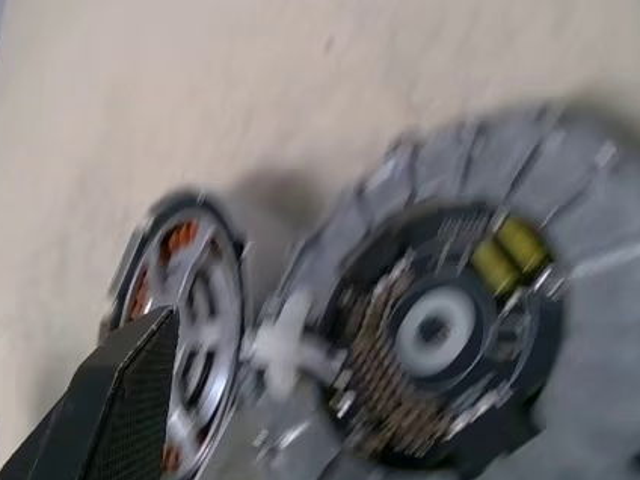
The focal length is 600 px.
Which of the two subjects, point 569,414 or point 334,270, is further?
point 334,270

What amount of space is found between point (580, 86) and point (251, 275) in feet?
0.261

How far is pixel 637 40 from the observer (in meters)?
0.105

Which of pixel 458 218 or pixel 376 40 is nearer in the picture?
pixel 458 218

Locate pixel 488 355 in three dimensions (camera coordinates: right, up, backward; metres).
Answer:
(0.026, -0.018, -0.095)

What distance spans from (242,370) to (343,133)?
0.070m

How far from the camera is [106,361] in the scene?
0.269 feet

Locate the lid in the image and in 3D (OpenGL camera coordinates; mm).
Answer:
(501, 334), at (28, -15, -94)

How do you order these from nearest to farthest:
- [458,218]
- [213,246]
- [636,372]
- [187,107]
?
[636,372] < [458,218] < [213,246] < [187,107]

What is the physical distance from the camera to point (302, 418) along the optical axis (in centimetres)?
11.1

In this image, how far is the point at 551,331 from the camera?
87 mm

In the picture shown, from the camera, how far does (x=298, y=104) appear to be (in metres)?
0.182

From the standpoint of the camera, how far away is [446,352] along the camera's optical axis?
4.01 inches

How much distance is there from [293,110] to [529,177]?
0.331 ft

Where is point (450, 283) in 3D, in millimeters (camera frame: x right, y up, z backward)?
(22, -7, -104)

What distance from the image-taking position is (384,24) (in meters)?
0.159

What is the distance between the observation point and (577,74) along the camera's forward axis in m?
0.112

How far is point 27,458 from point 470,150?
3.18 inches
